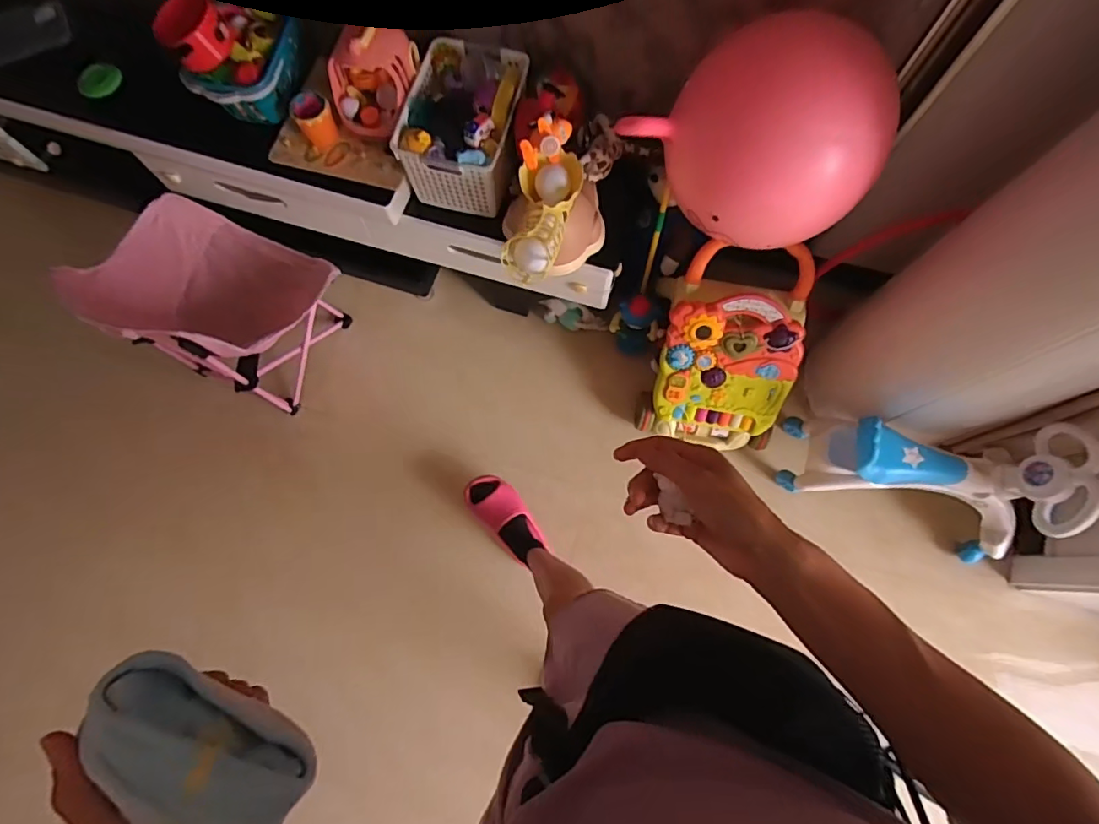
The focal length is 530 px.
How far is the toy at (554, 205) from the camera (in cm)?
95.8
